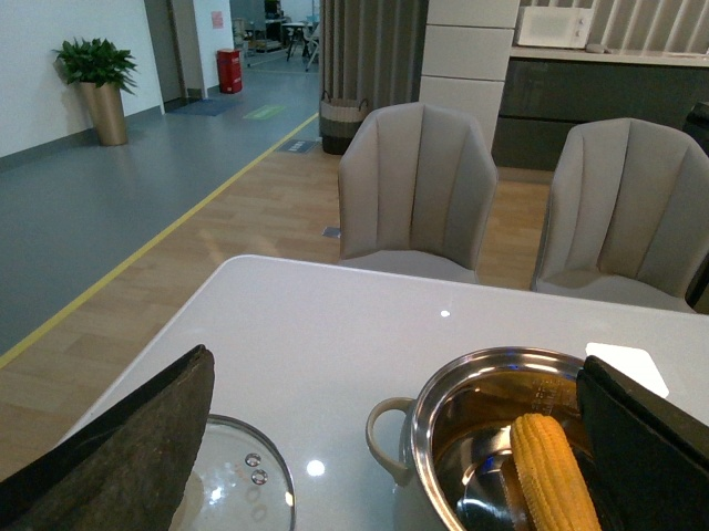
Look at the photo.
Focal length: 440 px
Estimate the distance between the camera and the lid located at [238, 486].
0.46m.
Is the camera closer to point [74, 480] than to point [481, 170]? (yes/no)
Yes.
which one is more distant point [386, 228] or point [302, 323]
Point [386, 228].
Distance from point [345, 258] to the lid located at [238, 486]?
1.08m.
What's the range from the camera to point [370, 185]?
1.42m.
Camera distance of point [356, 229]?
1.46m.
